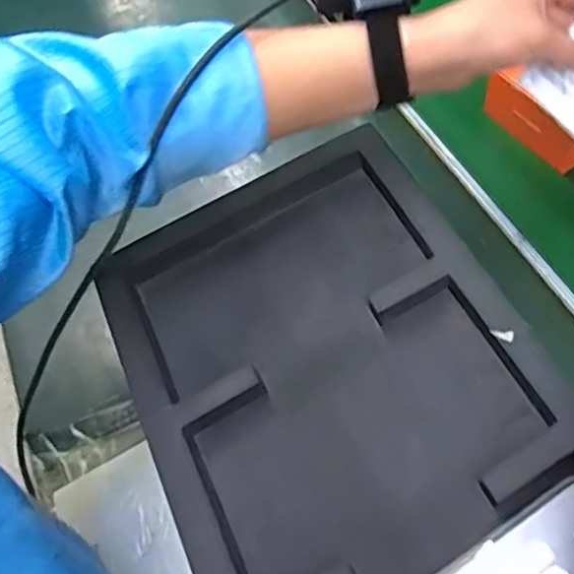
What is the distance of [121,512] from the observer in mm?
455

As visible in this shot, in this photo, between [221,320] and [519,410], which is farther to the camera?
[221,320]

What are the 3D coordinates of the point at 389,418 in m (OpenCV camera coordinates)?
(0.061, 0.075, 0.371)

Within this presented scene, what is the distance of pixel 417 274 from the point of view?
0.377 meters

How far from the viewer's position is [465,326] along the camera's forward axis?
383 mm

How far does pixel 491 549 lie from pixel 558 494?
4.3 cm

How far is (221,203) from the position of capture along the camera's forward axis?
432 millimetres

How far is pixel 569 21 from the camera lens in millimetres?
375

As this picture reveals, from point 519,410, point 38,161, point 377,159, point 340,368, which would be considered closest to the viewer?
point 38,161

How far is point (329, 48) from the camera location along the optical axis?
1.153 feet

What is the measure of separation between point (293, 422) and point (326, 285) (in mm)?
89

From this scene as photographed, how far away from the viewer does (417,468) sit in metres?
0.355

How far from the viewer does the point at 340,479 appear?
36.4 cm

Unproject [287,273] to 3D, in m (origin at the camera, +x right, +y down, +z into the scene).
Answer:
(0.001, -0.011, 0.425)

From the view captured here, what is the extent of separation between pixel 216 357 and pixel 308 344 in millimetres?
60

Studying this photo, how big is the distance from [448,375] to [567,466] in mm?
79

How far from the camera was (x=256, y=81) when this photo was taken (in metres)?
0.357

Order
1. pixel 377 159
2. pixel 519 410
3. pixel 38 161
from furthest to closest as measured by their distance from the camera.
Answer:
1. pixel 377 159
2. pixel 519 410
3. pixel 38 161

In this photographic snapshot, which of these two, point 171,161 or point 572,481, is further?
point 171,161

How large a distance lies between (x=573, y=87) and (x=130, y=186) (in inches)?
11.43

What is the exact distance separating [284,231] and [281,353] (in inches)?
3.54

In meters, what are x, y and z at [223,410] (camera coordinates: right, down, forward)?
(-0.036, 0.071, 0.389)

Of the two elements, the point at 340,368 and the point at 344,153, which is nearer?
the point at 340,368
